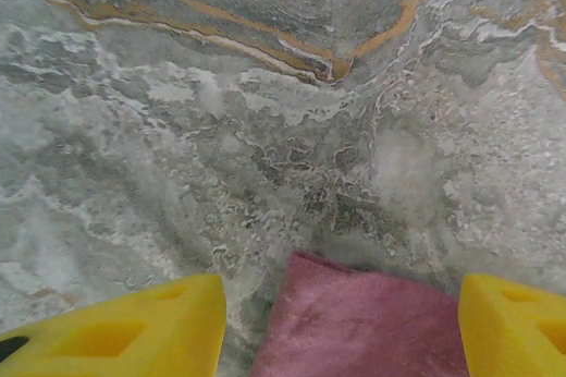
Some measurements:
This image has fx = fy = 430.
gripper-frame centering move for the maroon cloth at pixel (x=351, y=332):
Right by 0.2 cm, down by 2.2 cm.
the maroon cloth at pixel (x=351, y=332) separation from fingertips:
2.4 cm.
